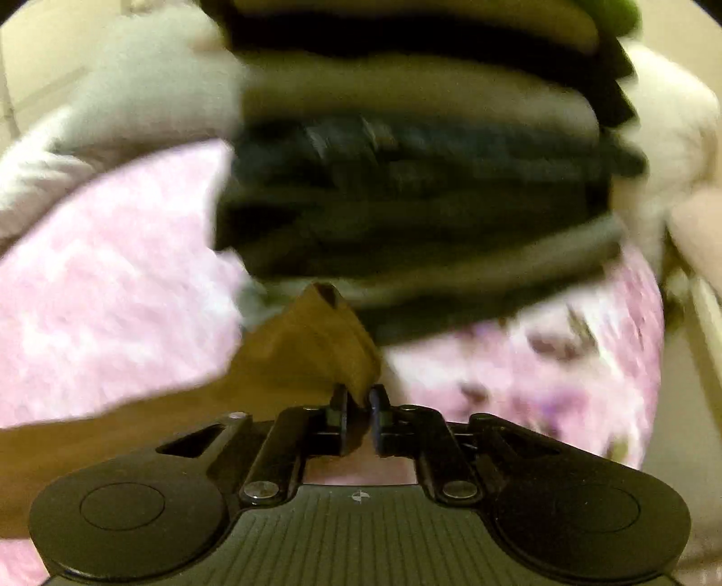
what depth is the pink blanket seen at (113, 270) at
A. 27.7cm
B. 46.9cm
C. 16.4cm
A

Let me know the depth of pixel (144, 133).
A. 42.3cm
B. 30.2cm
A

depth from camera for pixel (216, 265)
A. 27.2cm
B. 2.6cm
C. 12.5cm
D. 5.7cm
A

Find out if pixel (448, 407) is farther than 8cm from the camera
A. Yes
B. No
A

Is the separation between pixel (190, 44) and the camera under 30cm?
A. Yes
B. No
B

